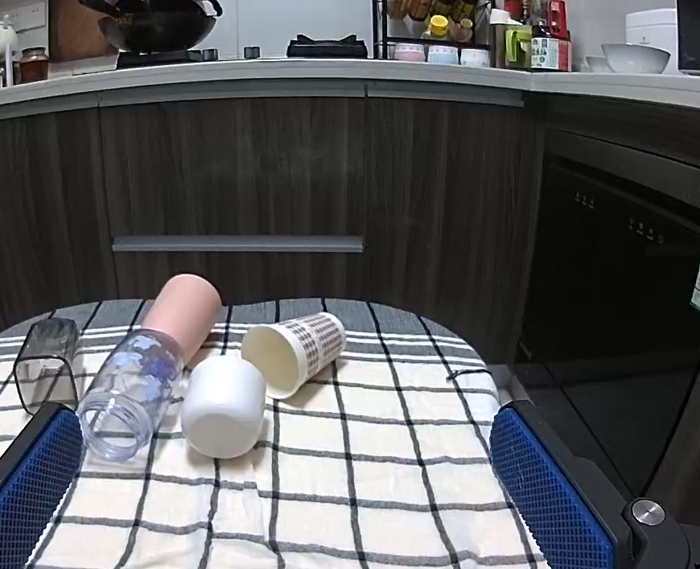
Q: What distance is the checked paper cup from the camera at (centimetres)? Leave out the unit.
A: 43.4
Q: At which pixel can you see the wok, and how far away, in centimetres?
A: (158, 22), 105.0 centimetres
Q: From the camera's point of view, is the checked cloth seen at (319, 557) or point (391, 9) farther away?
A: point (391, 9)
Q: Where in the image do you see a white cup, and how far from the camera (in centimetres)?
A: (224, 408), 35.4 centimetres
Q: Which one is more in the foreground, point (78, 12) or point (122, 557)?
A: point (122, 557)
Q: ok so point (319, 2) and point (127, 237), which one is further away from the camera in this shot
A: point (319, 2)
